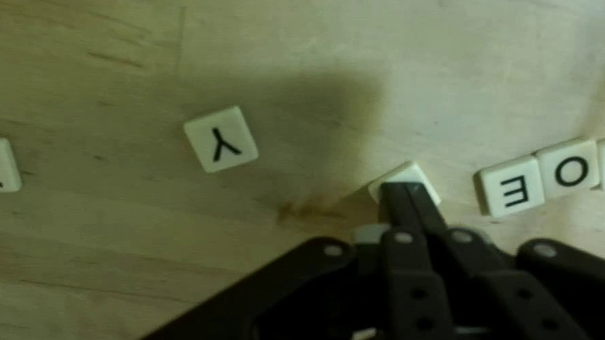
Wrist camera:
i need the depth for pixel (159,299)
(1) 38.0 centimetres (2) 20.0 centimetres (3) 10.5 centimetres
2
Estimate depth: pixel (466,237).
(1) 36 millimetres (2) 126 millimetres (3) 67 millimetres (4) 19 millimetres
2
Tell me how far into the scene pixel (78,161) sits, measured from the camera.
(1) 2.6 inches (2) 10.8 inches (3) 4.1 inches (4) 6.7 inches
4
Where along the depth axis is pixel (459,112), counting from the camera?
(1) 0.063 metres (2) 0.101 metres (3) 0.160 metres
3
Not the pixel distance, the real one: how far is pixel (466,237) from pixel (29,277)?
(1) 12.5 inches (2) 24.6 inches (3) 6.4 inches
3
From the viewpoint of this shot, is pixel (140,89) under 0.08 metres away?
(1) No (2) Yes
1
